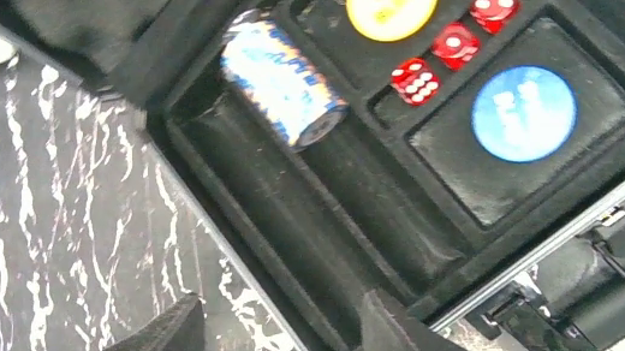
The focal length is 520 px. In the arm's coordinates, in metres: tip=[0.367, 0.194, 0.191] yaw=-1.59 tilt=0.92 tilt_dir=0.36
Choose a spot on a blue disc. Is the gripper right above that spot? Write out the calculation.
Blue disc: at (524, 105)
Where the gripper would land: (403, 256)
Gap right in the image ≈ 0.061 m
Gap up in the image ≈ 0.079 m
Image right, in the arm's axes = (cos(yaw), sin(yaw)) = (cos(-1.59), sin(-1.59)) = (-0.019, -1.000)
Image up, in the arm's axes = (-sin(yaw), cos(yaw)) = (1.000, -0.019)
Move = gap right · image right + gap up · image up = 0.061 · (-0.019, -1.000) + 0.079 · (1.000, -0.019) = (0.078, -0.063) m
Target = tip + move = (0.367, 0.194) + (0.078, -0.063) = (0.445, 0.131) m
Length of the move = √(0.078² + (-0.063)²) = 0.100 m
Lined up (within 0.02 m)? 0.100 ≥ 0.02, so no
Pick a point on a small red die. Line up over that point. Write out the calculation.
Small red die: at (415, 81)
Where the gripper would land: (403, 256)
Gap right in the image ≈ 0.009 m
Gap up in the image ≈ 0.093 m
Image right, in the arm's axes = (cos(yaw), sin(yaw)) = (cos(-1.59), sin(-1.59)) = (-0.019, -1.000)
Image up, in the arm's axes = (-sin(yaw), cos(yaw)) = (1.000, -0.019)
Move = gap right · image right + gap up · image up = 0.009 · (-0.019, -1.000) + 0.093 · (1.000, -0.019) = (0.093, -0.011) m
Target = tip + move = (0.367, 0.194) + (0.093, -0.011) = (0.460, 0.183) m
Length of the move = √(0.093² + (-0.011)²) = 0.094 m
Already lined up (within 0.02 m)? 0.094 ≥ 0.02, so no
